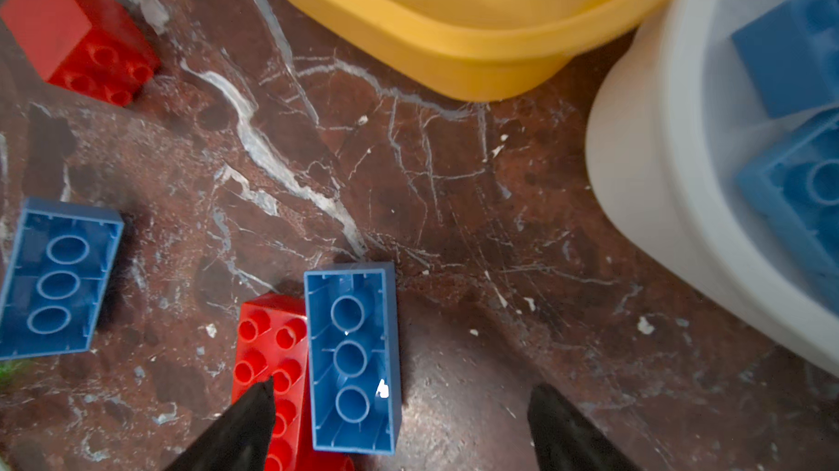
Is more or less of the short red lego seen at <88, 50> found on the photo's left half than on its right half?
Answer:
more
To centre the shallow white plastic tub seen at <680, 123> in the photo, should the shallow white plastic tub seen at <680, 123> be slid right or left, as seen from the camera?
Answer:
left
